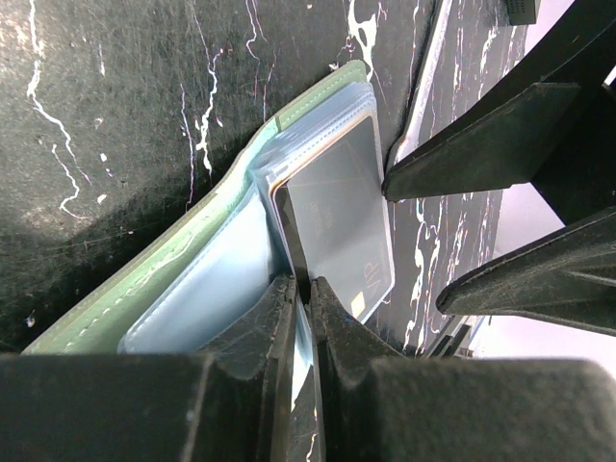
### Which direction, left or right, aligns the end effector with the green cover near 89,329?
left

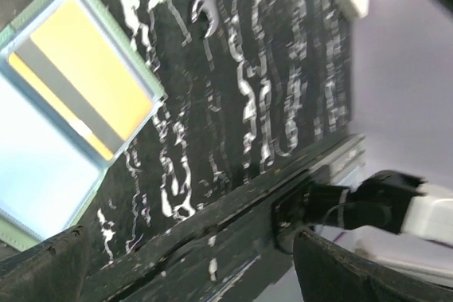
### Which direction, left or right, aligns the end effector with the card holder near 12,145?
left

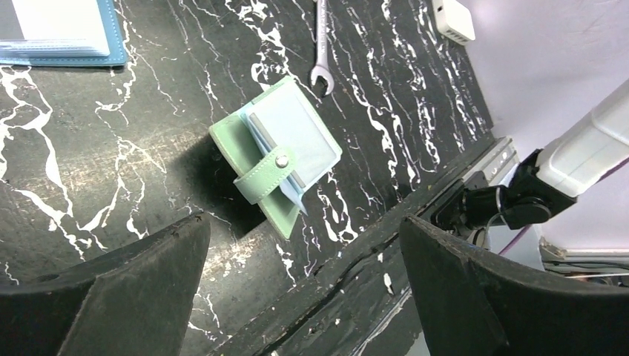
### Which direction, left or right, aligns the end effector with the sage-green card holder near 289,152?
left

